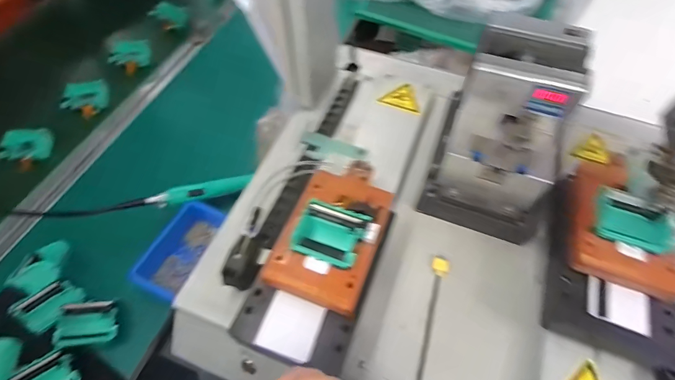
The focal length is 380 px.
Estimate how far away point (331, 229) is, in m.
0.394
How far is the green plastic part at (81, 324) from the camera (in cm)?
52.0
